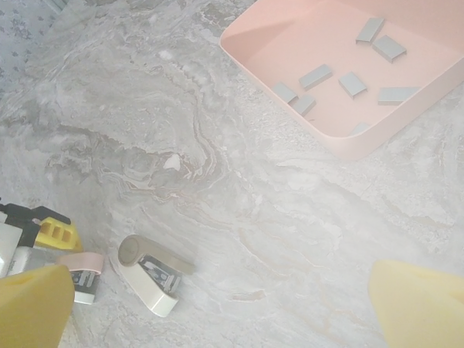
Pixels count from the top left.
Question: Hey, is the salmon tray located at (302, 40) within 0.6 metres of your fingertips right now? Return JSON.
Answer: {"result": true}

